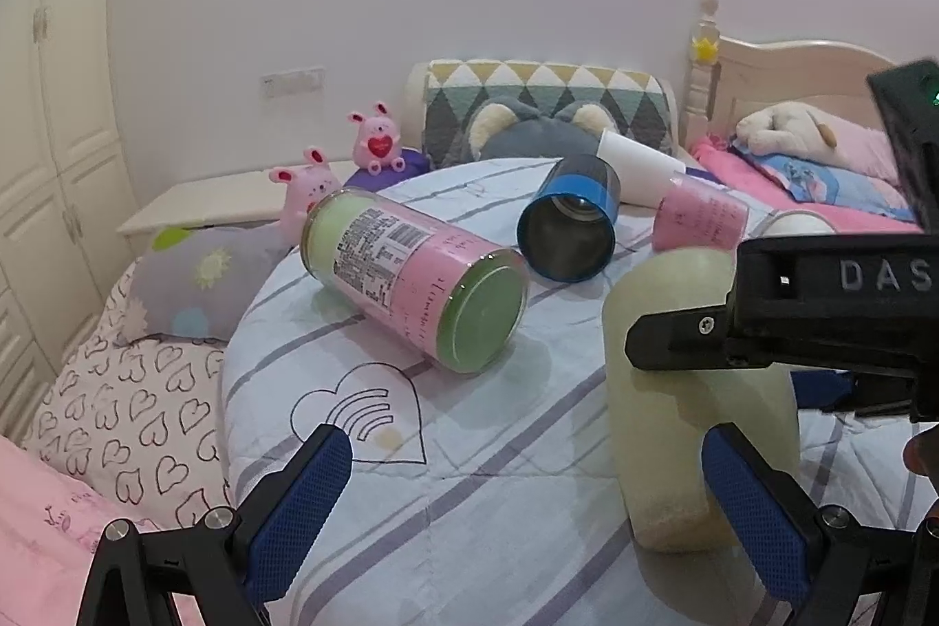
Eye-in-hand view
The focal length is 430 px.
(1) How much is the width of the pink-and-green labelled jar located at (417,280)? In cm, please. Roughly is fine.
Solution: ~6 cm
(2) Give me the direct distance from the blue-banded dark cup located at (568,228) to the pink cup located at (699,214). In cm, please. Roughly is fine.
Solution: ~10 cm
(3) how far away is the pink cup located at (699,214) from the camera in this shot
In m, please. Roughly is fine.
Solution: ~0.29 m
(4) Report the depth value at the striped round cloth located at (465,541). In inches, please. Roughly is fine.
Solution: ~5 in
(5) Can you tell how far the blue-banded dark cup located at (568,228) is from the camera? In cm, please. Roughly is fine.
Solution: ~27 cm
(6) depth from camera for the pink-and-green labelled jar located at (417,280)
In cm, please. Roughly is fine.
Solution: ~18 cm
